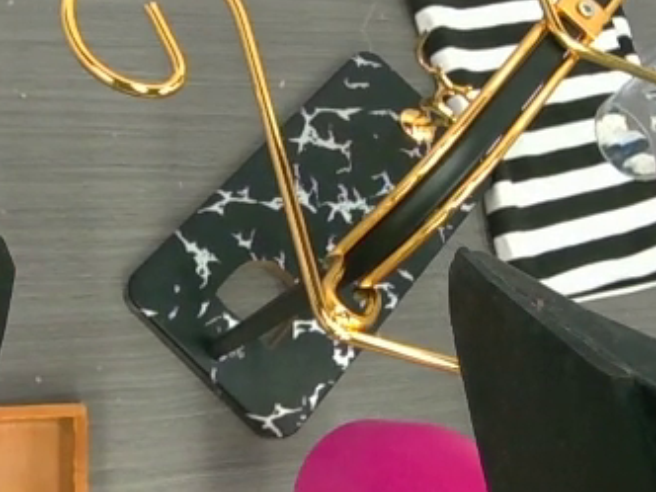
- point (x=328, y=408) depth estimate: 52 cm
- measured depth of point (x=625, y=384): 9 cm
- point (x=315, y=198) vs point (x=649, y=244) closest: point (x=315, y=198)
- point (x=366, y=89) z distance from camera: 57 cm
- range to point (x=327, y=85): 56 cm
- distance camera to point (x=643, y=295): 63 cm
- point (x=328, y=408) / point (x=366, y=89) distance: 23 cm
- point (x=327, y=85) / point (x=315, y=198) distance: 9 cm
